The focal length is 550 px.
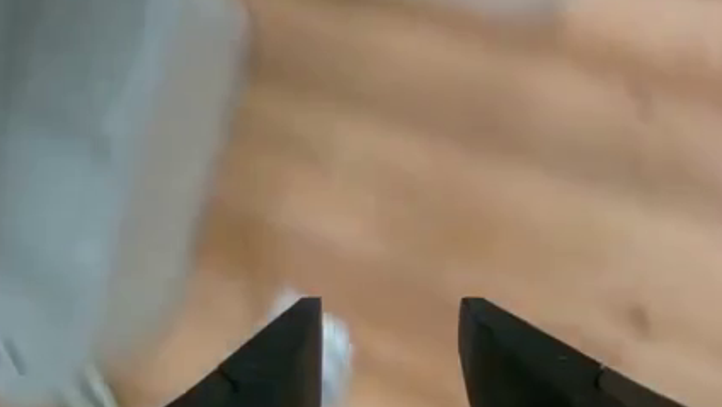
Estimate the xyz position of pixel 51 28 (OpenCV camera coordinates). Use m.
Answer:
(-0.158, -0.090, 0.279)

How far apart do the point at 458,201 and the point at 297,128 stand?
0.08m

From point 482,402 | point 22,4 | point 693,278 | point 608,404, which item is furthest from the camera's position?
point 22,4

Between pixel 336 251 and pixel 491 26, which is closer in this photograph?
pixel 491 26

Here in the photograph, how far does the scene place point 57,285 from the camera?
0.29m

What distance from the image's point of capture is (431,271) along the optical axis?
0.813 feet

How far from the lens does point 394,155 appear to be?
248 millimetres

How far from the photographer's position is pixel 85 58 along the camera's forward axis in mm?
276

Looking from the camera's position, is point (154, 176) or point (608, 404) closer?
point (608, 404)

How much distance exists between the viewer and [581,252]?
234 millimetres

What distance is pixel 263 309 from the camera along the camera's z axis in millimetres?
267

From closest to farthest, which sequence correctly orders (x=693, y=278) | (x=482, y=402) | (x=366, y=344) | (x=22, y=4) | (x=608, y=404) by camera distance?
1. (x=608, y=404)
2. (x=482, y=402)
3. (x=693, y=278)
4. (x=366, y=344)
5. (x=22, y=4)

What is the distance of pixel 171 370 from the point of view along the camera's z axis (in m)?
0.28

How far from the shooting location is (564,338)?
0.24 m

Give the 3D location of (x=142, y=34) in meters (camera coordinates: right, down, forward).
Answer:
(-0.107, -0.082, 0.268)

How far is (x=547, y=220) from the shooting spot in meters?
0.24

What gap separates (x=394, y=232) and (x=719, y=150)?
0.13m

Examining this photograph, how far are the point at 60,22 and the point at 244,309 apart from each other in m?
0.17

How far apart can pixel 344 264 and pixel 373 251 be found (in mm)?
15

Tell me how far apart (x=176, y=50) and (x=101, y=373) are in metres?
0.18

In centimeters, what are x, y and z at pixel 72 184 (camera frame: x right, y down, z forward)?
(-15.1, -1.0, 28.4)

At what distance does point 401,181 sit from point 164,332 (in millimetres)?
146

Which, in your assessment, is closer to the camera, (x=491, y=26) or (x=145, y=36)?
(x=491, y=26)
